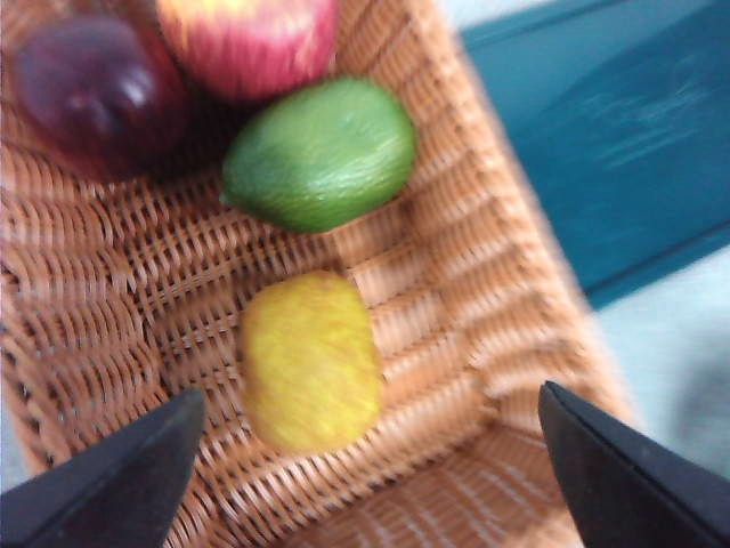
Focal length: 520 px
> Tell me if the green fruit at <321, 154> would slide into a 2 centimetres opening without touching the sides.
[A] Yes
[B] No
[B] No
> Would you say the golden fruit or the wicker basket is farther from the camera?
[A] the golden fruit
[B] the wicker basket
[B] the wicker basket
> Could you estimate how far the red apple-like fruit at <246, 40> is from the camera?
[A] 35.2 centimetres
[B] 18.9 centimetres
[B] 18.9 centimetres
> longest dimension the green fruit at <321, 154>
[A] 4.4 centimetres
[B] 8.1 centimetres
[B] 8.1 centimetres
